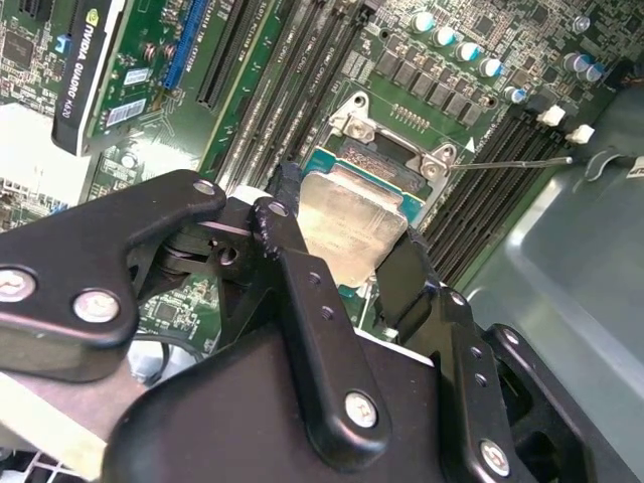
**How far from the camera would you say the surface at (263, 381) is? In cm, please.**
The depth is 6.5 cm.

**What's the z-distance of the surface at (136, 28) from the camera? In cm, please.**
About 13.0 cm.

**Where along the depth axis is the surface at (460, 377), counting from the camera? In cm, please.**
8.2 cm from the camera.

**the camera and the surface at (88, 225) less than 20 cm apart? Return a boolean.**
True

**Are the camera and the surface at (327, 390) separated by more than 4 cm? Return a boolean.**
True

